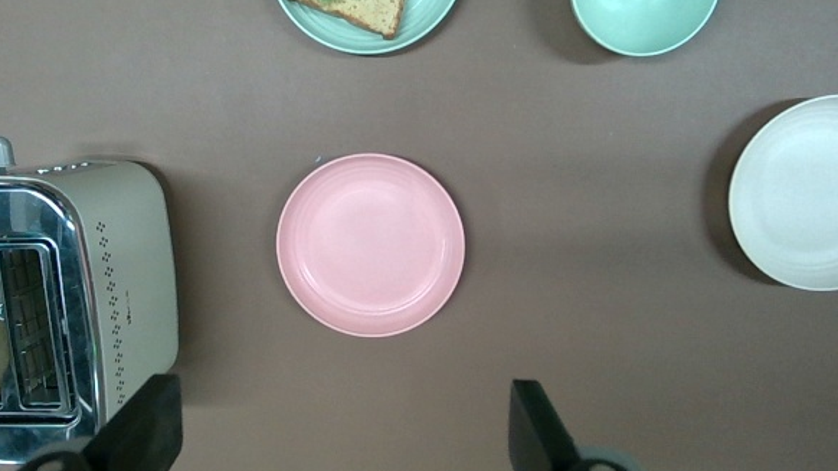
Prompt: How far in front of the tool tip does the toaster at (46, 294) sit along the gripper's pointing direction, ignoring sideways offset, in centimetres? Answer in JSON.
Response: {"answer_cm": 29.1}

